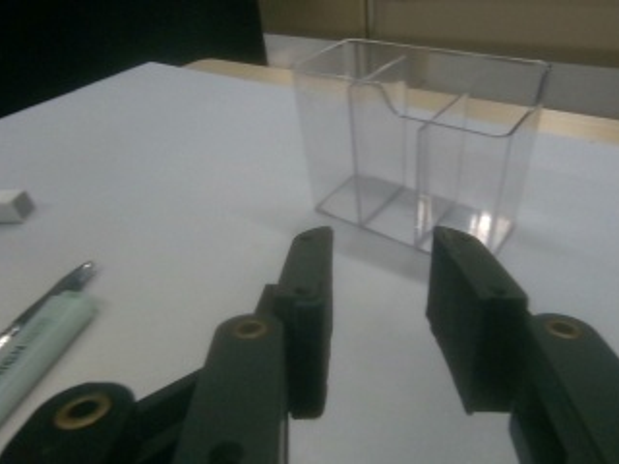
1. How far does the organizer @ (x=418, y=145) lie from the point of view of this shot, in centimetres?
20.8 centimetres
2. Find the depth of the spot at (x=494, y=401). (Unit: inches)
2.9 inches
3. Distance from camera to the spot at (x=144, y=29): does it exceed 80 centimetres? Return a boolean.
true
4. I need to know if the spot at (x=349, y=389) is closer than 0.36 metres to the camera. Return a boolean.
true
